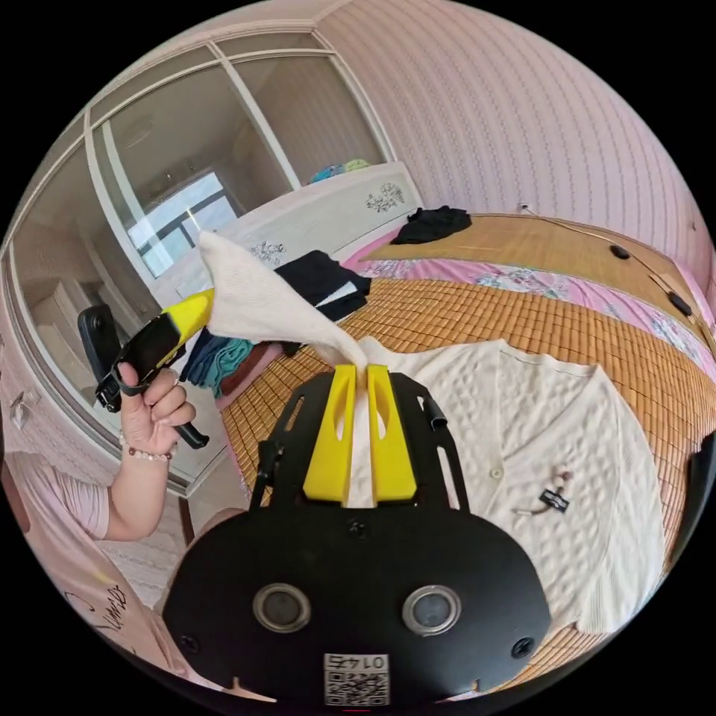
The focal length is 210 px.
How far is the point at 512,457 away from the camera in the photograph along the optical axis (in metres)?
0.237

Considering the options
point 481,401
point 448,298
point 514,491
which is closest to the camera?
point 514,491

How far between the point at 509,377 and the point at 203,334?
77.1 cm

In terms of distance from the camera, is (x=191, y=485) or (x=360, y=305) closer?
(x=360, y=305)

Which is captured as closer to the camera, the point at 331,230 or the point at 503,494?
the point at 503,494

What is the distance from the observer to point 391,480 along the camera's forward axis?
2.40 inches

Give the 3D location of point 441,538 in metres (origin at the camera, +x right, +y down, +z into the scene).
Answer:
(0.021, 0.044, 0.040)

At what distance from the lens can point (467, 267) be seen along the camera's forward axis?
0.628m

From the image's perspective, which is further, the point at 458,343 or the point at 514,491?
the point at 458,343

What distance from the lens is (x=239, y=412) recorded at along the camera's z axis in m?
0.576

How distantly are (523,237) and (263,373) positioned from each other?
1194 millimetres

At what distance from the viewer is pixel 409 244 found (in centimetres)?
98.2

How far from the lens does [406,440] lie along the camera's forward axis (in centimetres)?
7.4

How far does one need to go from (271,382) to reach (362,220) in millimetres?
1047

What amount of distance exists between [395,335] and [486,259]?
1.599 feet

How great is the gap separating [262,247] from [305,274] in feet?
1.603

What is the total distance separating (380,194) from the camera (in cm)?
106.6

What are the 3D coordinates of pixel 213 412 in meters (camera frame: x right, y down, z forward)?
(-0.888, 0.289, 1.072)

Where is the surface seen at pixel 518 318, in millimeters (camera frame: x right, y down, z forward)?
(375, -107, 399)

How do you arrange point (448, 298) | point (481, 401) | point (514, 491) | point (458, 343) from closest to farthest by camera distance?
point (514, 491) < point (481, 401) < point (458, 343) < point (448, 298)

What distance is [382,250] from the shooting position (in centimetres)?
105.4

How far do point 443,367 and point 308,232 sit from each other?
95.8cm

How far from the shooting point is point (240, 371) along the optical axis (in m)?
0.590
